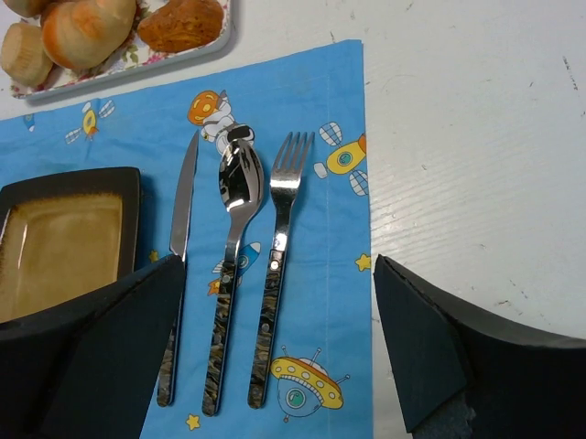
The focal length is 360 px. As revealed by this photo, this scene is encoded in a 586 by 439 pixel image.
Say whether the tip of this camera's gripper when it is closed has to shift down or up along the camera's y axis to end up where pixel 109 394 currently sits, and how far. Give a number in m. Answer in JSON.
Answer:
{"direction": "down", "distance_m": 0.026}

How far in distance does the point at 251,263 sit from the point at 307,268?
0.05 meters

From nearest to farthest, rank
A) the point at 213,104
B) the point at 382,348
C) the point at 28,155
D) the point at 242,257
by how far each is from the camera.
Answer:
the point at 382,348, the point at 242,257, the point at 213,104, the point at 28,155

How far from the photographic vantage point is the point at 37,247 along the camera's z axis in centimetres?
36.3

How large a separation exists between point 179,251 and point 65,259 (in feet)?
0.43

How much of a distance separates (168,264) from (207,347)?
0.17 metres

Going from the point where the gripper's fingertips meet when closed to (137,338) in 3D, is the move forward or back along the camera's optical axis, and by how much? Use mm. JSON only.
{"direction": "back", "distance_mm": 44}

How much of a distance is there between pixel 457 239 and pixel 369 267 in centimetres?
6.1

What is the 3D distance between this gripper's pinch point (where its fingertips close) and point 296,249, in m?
0.12

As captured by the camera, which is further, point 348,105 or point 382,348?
point 348,105

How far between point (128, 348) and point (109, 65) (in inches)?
15.25

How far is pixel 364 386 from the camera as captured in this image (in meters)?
0.24

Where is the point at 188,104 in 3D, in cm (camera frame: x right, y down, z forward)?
(-10.0, -11.4, 33.9)

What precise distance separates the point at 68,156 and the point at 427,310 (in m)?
0.41

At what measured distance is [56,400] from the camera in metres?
0.07

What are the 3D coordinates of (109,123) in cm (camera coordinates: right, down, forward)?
(-19.2, -10.5, 37.0)

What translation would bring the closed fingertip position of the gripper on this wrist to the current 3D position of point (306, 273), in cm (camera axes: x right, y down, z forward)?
(1.6, 2.0, 11.7)

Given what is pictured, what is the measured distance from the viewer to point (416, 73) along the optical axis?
10.59 inches

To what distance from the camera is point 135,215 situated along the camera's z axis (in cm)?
31.1

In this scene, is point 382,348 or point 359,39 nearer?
point 382,348

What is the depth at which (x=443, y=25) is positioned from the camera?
0.27 m

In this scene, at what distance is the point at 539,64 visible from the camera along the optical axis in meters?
0.24

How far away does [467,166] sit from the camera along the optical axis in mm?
243

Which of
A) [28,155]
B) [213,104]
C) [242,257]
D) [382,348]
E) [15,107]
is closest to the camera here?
[382,348]

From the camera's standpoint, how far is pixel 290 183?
0.880ft

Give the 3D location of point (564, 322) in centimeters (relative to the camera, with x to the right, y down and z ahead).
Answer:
(15.9, 5.7, 20.8)

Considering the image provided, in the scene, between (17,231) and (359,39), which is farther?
(17,231)
